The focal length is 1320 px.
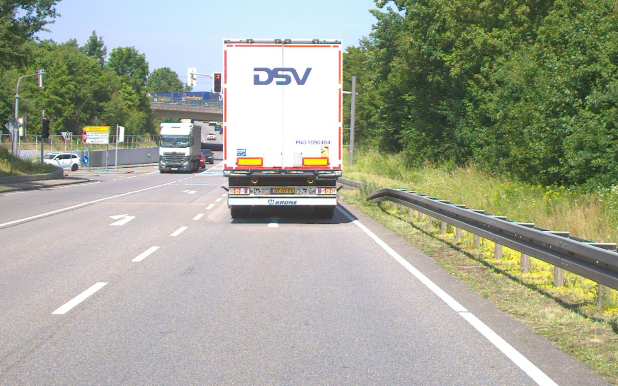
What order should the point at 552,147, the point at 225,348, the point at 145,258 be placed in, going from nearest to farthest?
the point at 225,348
the point at 145,258
the point at 552,147

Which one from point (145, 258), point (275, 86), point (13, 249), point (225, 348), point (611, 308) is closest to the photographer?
point (225, 348)

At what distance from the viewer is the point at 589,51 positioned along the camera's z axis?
101ft

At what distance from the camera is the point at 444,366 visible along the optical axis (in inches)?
376

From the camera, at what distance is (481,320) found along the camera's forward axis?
12.2 meters

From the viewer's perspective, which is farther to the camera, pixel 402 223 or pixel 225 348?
pixel 402 223

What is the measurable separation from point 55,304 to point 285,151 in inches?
607

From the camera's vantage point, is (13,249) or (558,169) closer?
(13,249)

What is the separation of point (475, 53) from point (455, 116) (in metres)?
12.1

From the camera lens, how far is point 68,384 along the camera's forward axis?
343 inches

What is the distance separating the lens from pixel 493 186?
123ft

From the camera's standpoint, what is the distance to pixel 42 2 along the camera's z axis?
6524cm

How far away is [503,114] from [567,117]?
31.8ft

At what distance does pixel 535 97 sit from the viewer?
36456 millimetres

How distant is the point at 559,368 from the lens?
9.49m

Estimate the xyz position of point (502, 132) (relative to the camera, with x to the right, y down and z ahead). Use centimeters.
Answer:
(601, -187, 4107)

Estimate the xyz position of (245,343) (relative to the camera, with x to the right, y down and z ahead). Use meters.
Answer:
(-0.51, 1.19, 10.58)

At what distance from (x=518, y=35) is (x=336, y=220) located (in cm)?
1699

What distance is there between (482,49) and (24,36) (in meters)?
24.4

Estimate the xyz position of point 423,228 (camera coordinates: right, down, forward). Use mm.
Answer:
(2287, 699, 26440)

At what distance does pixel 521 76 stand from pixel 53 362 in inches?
1200

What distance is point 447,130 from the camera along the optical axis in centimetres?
5557

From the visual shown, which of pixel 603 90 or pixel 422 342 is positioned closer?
pixel 422 342
